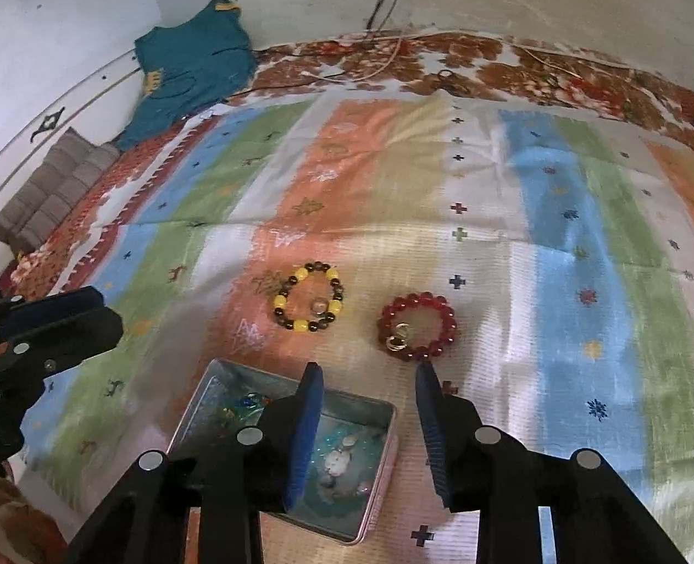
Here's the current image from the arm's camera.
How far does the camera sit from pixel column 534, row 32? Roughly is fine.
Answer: 64 centimeters
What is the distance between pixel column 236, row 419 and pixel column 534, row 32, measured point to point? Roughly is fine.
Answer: 109 centimeters
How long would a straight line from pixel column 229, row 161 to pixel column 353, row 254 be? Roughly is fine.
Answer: 33 centimeters
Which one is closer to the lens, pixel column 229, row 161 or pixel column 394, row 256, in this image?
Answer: Pixel column 394, row 256
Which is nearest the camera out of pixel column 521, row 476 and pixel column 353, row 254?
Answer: Pixel column 521, row 476
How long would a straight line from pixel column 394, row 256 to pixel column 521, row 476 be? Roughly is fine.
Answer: 30 centimeters
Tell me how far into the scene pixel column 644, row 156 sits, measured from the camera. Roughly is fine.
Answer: 42 centimeters
